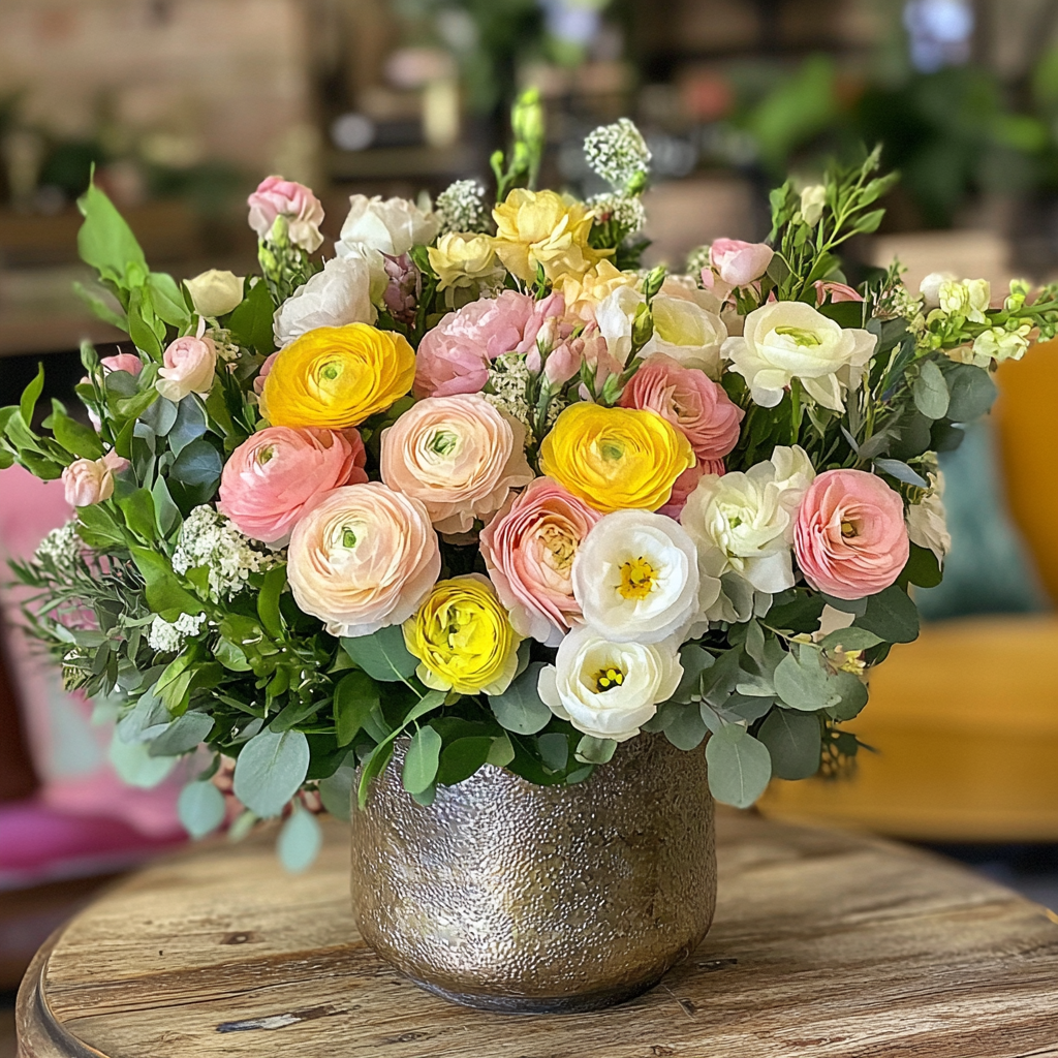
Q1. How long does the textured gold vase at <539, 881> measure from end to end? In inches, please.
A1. It comes to about 6.8 inches.

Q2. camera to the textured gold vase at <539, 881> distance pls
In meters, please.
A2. 1.041 meters, roughly.

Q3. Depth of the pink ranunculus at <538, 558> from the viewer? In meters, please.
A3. 0.947 meters or so.

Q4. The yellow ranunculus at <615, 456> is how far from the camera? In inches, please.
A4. It's 37.3 inches away.

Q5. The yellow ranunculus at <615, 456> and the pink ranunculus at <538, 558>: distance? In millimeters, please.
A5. Looks like 54 millimeters.

